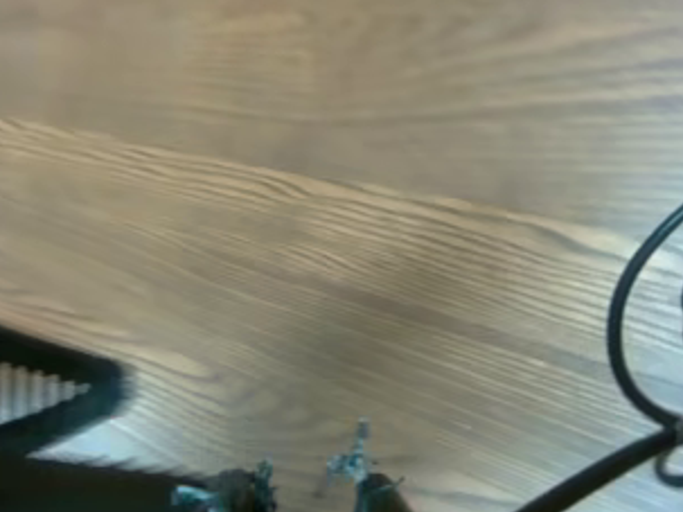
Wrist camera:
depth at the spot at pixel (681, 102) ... 0.40 meters
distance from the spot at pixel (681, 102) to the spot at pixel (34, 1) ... 0.65 meters
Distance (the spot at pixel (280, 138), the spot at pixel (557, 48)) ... 0.21 meters
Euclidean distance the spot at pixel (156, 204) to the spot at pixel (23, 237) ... 0.19 meters
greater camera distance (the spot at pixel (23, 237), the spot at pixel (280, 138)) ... the spot at pixel (23, 237)
